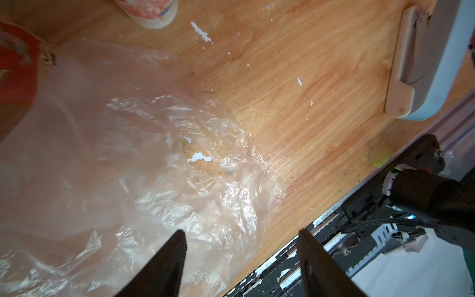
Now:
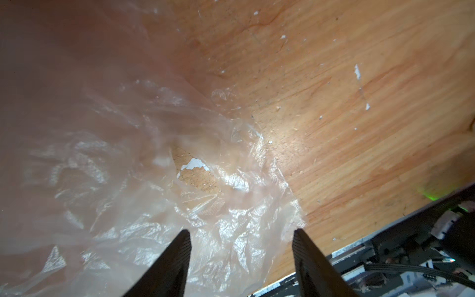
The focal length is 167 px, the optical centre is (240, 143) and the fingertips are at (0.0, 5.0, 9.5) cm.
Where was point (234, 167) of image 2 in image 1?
[226, 152]
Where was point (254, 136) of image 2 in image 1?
[237, 131]
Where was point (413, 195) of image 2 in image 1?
[361, 164]
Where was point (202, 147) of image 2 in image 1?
[202, 141]
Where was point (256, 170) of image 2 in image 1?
[243, 154]
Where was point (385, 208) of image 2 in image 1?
[344, 177]
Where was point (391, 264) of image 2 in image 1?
[359, 222]
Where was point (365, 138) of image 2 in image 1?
[315, 125]
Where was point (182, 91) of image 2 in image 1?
[186, 102]
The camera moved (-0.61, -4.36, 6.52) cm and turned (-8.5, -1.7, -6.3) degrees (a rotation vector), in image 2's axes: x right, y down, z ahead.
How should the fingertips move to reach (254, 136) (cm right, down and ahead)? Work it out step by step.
In image 1: (237, 131)
Lens distortion: small
Without the rotation = (237, 131) rotated by (8.5, 1.7, 6.3) degrees = (245, 106)
Disparity in y = 106 − 136 = -30 px
Pixels from centre = 106 − 143 = -37 px
Depth = (focal length × move down − pixels from centre × move ahead) / disparity = (167 × (-4.36) − (-37) × 6.52) / (-30) = (-728.12 − (-241.24)) / (-30) = -486.88 / (-30) = 16.2 cm
Right of the camera = (x − centre x) × depth / focal length = (254 − 240) × 16.2 / 167 = 1.4 cm
Down from the camera = (y − centre y) × depth / focal length = (136 − 143) × 16.2 / 167 = -0.7 cm
Offset = (right, down, depth) − fingertips = (1.4, -0.7, 16.2) − (0.0, 5.0, 9.5) = (1.4, -5.7, 6.7) cm
Between the fingers? no
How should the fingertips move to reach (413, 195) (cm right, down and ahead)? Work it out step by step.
In image 1: (361, 164)
Lens distortion: small
Without the rotation = (361, 164) rotated by (8.5, 1.7, 6.3) degrees = (365, 153)
Disparity in x = 365 − 413 = -48 px
Pixels from centre = 365 − 240 = 125 px
Depth = (focal length × move right − pixels from centre × move ahead) / disparity = (167 × (-0.61) − 125 × 6.52) / (-48) = (-101.87 − 815) / (-48) = -916.87 / (-48) = 19.1 cm
Right of the camera ≈ 19.9 cm
Down from the camera ≈ 5.6 cm
Offset = (right, down, depth) − fingertips = (19.9, 5.6, 19.1) − (0.0, 5.0, 9.5) = (19.9, 0.6, 9.6) cm
Between the fingers? no
